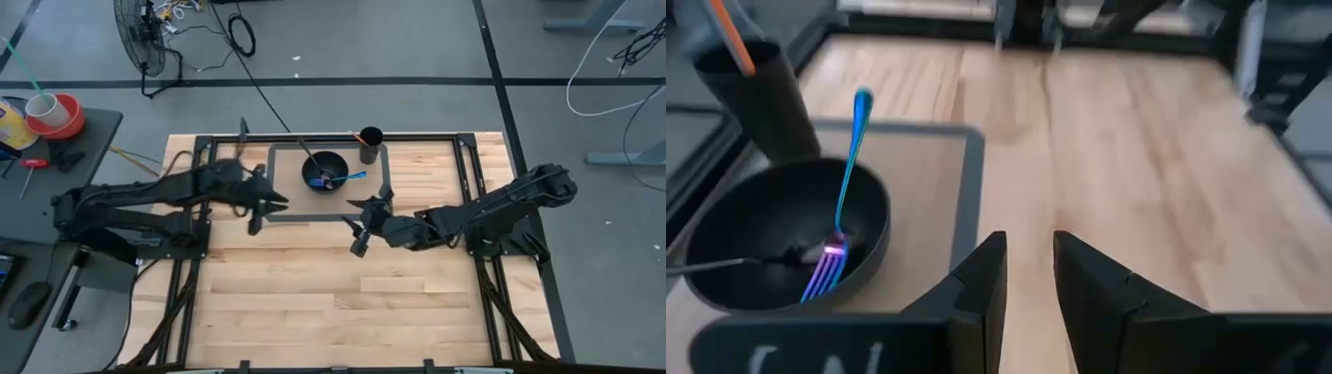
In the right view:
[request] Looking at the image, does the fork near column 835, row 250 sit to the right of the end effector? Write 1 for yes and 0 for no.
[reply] 0
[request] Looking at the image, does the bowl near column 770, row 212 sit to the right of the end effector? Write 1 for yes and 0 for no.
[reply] 0
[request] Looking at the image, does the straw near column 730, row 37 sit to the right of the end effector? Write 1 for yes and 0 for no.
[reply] 0
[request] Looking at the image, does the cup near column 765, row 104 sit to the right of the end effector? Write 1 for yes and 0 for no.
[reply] 0
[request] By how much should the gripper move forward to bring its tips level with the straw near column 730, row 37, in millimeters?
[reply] 191 mm
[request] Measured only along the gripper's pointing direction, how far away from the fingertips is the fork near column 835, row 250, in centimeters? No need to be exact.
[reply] 18 cm
